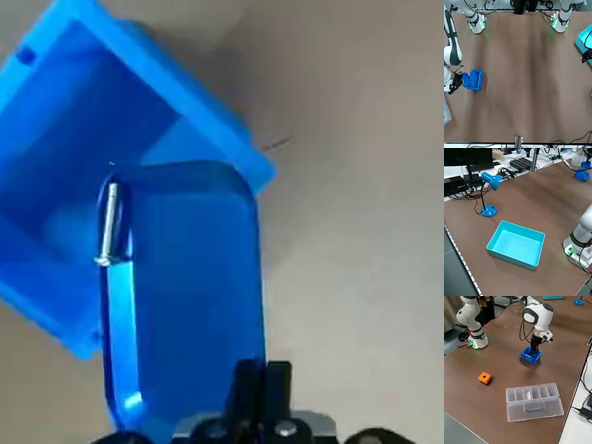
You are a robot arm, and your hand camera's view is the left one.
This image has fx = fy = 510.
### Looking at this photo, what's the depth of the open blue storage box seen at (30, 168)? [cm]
Approx. 31.2 centimeters

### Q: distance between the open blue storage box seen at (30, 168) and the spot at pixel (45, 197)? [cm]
Approx. 2.1 centimeters

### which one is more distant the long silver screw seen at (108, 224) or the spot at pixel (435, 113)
The spot at pixel (435, 113)

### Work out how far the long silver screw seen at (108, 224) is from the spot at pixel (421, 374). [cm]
Approx. 26.6 centimeters

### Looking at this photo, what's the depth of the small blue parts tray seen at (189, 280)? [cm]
Approx. 17.1 centimeters

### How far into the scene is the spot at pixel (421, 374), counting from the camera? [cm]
Approx. 34.1 centimeters

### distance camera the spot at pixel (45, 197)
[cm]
Approx. 32.4 centimeters

